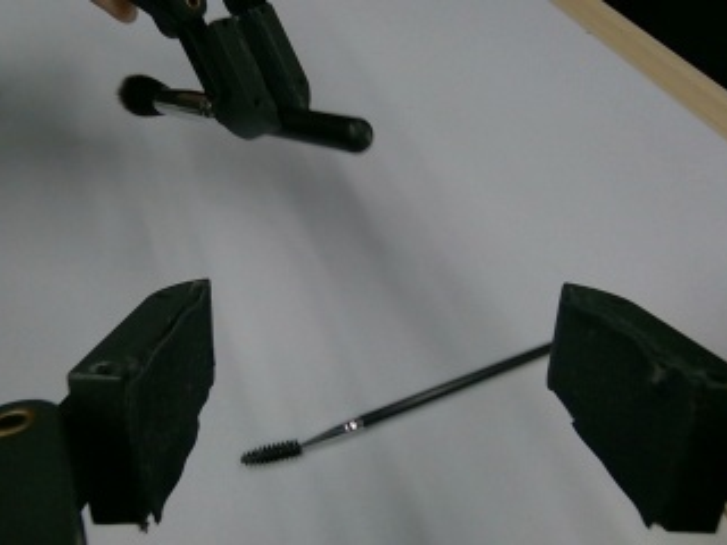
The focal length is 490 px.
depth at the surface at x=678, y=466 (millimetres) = 71
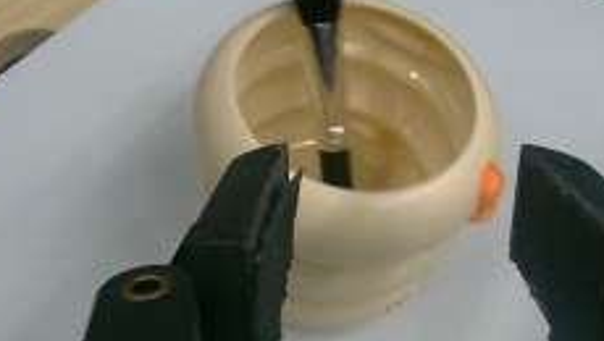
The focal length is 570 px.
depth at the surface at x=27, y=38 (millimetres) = 329
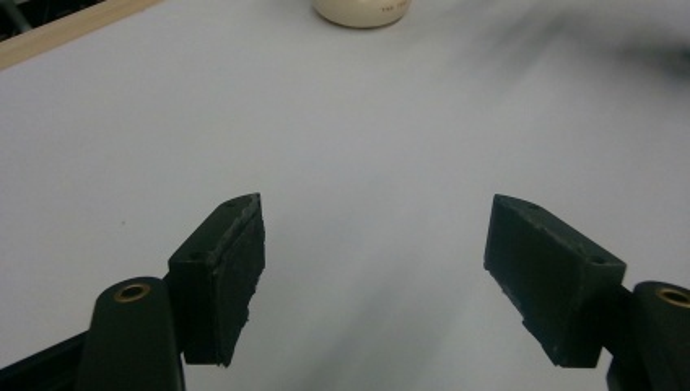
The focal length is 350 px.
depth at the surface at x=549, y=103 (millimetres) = 276
